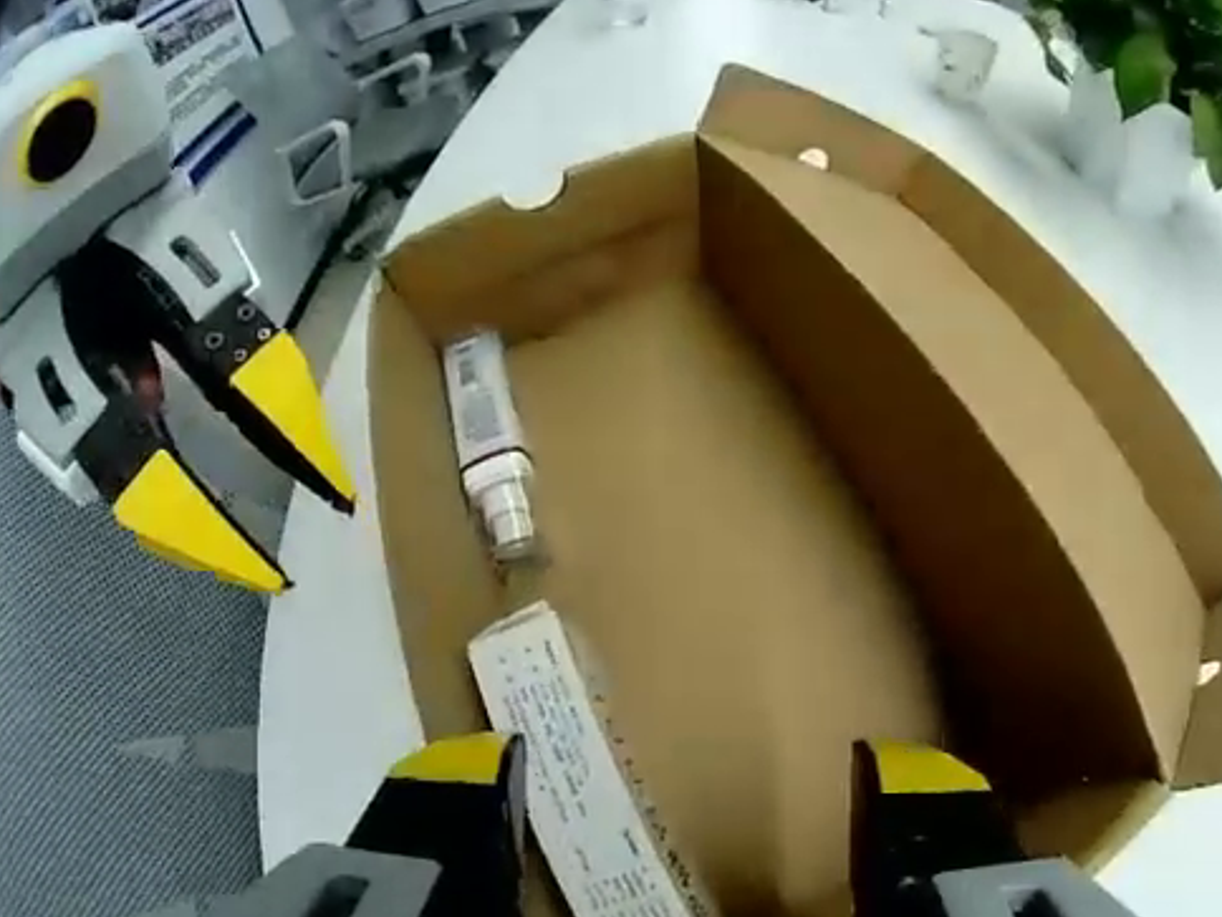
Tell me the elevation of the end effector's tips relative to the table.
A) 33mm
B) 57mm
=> B
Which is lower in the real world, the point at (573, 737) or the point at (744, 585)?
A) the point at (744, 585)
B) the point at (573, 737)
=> A
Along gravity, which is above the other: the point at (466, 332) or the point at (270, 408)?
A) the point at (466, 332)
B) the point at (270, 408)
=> B
